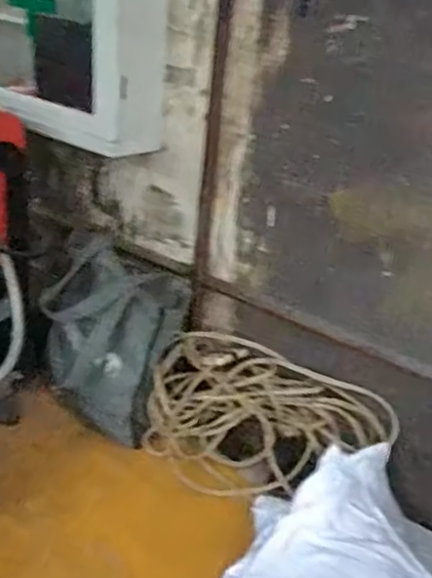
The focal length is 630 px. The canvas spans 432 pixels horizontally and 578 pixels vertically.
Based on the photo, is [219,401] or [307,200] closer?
[307,200]

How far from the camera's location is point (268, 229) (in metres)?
0.901

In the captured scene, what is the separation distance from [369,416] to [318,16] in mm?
559

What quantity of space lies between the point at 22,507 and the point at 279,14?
2.448 ft

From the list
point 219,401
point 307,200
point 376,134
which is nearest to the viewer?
point 376,134

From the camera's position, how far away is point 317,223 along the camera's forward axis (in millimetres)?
862

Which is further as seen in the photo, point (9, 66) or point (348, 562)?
point (9, 66)

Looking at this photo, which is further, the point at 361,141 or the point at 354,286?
the point at 354,286

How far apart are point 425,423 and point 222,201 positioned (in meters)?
0.429

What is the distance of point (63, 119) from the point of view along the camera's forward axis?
33.21 inches

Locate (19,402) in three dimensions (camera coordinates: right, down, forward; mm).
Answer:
(-320, 185, 1028)

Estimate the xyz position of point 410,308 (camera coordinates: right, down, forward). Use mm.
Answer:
(254, 24, 837)

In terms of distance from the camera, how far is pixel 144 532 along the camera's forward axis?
91.3 cm

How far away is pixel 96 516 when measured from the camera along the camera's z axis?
0.911 m

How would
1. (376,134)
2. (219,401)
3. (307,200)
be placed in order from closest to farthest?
(376,134)
(307,200)
(219,401)

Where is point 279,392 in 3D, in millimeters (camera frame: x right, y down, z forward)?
(92, 151, 938)

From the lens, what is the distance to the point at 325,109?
78.4 cm

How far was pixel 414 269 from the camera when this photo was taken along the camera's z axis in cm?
81.4

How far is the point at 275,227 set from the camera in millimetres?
895

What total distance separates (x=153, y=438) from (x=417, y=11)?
68.7 cm

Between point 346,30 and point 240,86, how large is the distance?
0.158 metres

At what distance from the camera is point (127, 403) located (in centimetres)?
95.7
